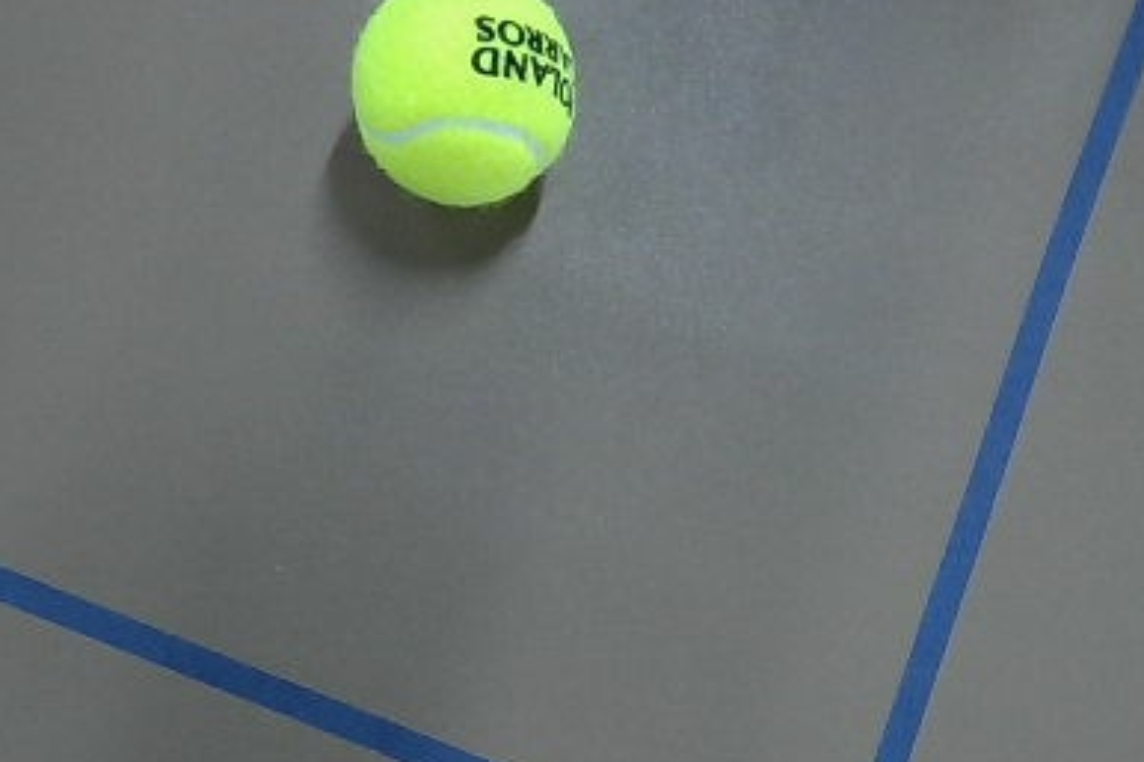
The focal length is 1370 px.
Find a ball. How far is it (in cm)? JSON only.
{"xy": [460, 60], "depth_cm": 38.3}
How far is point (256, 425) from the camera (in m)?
0.429
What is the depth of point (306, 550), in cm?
42.3
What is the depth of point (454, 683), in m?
0.418
